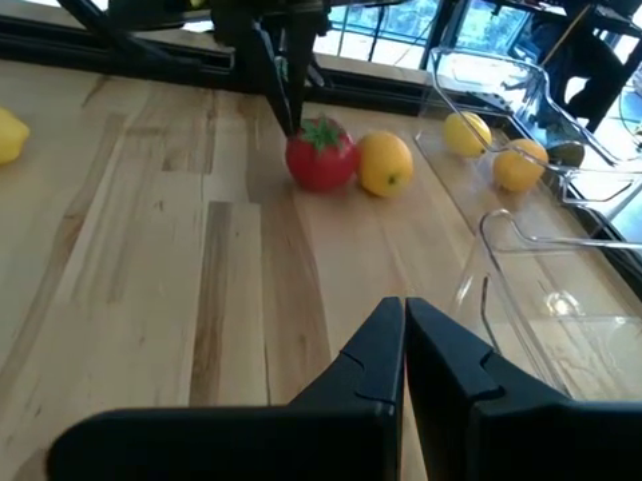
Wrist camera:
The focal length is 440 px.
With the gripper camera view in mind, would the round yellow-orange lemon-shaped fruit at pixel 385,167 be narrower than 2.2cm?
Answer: no
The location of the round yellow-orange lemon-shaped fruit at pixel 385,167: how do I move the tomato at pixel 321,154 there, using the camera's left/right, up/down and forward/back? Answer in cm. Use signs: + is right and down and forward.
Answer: +6, +0, +4
